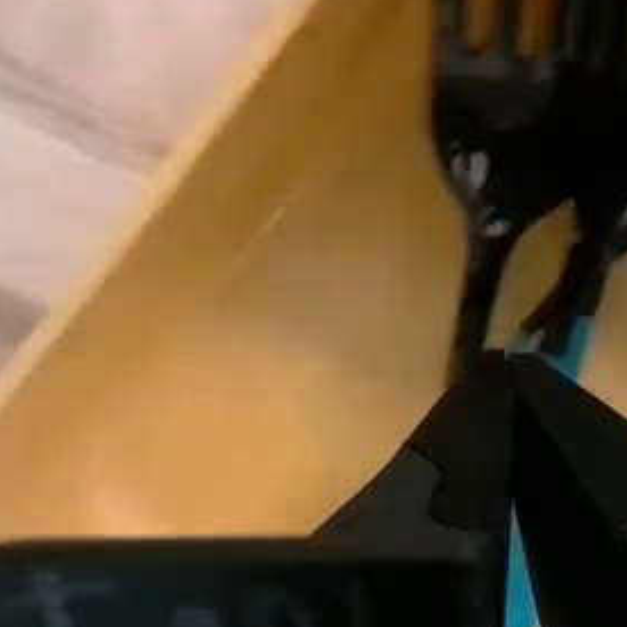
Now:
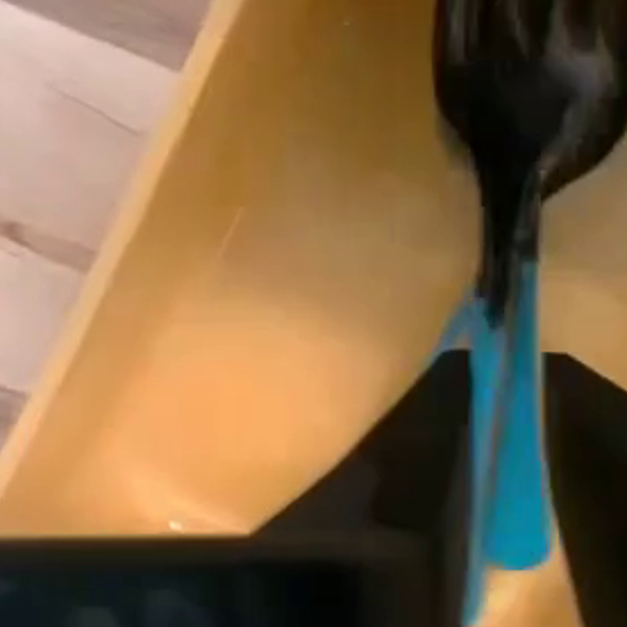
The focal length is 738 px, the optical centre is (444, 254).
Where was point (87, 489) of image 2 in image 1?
[206, 470]
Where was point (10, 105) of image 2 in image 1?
[188, 13]
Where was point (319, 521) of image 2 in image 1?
on the gripper
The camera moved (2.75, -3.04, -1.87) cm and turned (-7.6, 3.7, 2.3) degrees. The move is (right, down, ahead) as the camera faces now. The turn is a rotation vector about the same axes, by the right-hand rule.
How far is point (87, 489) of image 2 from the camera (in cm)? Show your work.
Same point in image 1: (206, 470)
Lens distortion: small
Without the rotation = (206, 470) rotated by (7.6, -3.7, -2.3) degrees = (167, 381)
Shift in y = 381 - 489 = -108 px
Pixels from centre = 381 - 254 = 127 px
Depth = (focal length · move down - pixels from centre · move ahead) / shift = (738 · (-3.04) - 127 · (-1.87)) / (-108) = (-2243.52 - (-237.49)) / (-108) = -2006.03 / (-108) = 18.6 cm
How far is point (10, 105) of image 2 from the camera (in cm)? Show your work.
Same point in image 1: (188, 13)
Lens distortion: small
Without the rotation = (188, 13) rotated by (7.6, -3.7, -2.3) degrees = (105, -96)
Shift in y = -96 - 105 = -201 px
Pixels from centre = -96 - 254 = -350 px
Depth = (focal length · move down - pixels from centre · move ahead) / shift = (738 · (-3.04) - (-350) · (-1.87)) / (-201) = (-2243.52 - 654.5) / (-201) = -2898.02 / (-201) = 14.4 cm
